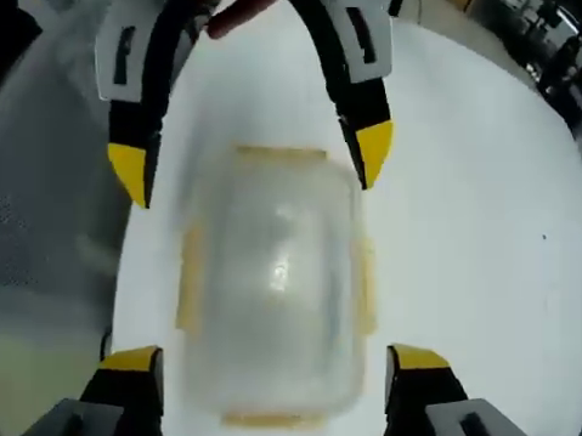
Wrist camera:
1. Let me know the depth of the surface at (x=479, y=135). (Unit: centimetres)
Estimated at 31.5 centimetres.
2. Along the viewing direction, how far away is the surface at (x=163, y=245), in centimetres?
21.8 centimetres from the camera.
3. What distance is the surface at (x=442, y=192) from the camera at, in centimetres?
I'd estimate 26.7 centimetres.
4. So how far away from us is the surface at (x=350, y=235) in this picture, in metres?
Looks like 0.238 metres.
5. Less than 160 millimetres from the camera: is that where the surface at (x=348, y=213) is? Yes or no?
No
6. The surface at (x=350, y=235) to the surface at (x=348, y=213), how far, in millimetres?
Somewhere around 22 millimetres.
